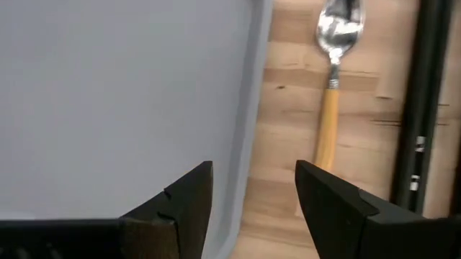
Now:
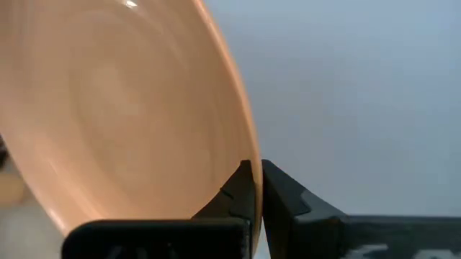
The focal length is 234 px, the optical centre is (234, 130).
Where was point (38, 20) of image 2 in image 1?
out of view
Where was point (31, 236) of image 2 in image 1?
out of view
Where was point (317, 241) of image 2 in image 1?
on the gripper
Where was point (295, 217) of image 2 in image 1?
on the gripper
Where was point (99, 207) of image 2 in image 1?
out of view
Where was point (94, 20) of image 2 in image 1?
out of view
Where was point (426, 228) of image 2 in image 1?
on the gripper
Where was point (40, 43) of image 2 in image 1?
out of view
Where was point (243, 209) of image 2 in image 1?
on the gripper
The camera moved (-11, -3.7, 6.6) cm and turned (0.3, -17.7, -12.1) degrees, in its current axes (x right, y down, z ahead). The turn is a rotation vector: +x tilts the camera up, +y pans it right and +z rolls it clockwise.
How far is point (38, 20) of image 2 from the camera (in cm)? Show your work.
In image 1: out of view, so can't triangulate
Depth by eye ≈ 14.7 cm
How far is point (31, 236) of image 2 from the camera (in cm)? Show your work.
In image 1: out of view, so can't triangulate
Depth by eye ≈ 41.7 cm
